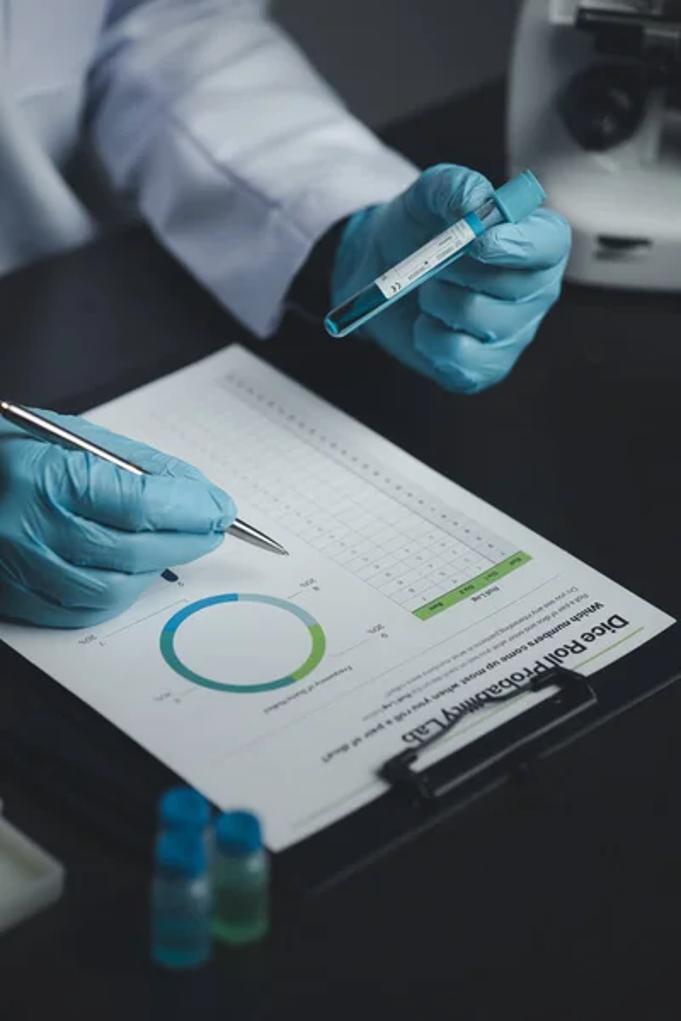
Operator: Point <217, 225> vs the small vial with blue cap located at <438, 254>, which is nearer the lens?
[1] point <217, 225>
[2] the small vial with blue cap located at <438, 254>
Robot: 2
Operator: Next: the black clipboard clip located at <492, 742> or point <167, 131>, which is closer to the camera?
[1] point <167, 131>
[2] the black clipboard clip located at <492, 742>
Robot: 2
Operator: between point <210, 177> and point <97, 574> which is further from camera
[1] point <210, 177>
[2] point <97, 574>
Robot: 1
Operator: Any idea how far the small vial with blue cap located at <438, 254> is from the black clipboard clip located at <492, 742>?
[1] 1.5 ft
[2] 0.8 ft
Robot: 2
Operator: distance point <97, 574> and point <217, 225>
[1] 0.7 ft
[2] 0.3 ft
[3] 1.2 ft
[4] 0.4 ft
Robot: 3
